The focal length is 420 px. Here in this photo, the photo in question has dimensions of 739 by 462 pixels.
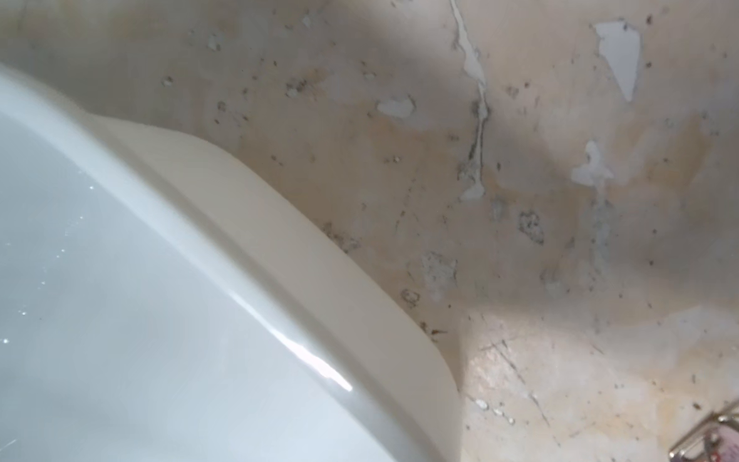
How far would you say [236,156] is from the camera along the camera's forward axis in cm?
14.2

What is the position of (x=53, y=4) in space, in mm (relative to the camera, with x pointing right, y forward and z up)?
(-89, 147, 61)

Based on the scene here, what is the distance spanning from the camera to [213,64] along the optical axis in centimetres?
13.8

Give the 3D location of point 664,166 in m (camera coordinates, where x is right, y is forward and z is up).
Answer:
(0.084, 0.109, 0.017)

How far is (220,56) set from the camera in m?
0.137

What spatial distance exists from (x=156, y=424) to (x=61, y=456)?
0.045 m

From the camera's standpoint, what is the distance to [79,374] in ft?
0.557

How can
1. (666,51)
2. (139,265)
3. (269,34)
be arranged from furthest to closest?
(139,265) → (269,34) → (666,51)

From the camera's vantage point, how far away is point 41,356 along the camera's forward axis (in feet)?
0.566

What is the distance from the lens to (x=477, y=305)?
0.430 feet

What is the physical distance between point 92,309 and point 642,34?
19.1 cm

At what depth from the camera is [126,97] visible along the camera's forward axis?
147 mm

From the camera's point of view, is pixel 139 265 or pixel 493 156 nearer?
pixel 493 156

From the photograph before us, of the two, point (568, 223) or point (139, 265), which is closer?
point (568, 223)

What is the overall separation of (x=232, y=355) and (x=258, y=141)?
6.8 centimetres

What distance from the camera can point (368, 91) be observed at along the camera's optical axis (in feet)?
0.417

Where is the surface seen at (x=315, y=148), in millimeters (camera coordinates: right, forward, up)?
(-15, 135, 23)

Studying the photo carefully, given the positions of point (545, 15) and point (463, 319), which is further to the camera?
point (463, 319)

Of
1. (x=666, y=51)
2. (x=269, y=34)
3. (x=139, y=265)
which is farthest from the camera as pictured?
(x=139, y=265)

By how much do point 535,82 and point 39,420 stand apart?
8.26 inches

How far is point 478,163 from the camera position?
123 millimetres

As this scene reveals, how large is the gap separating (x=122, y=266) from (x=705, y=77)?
186 mm

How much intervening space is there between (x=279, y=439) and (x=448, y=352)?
0.227 feet
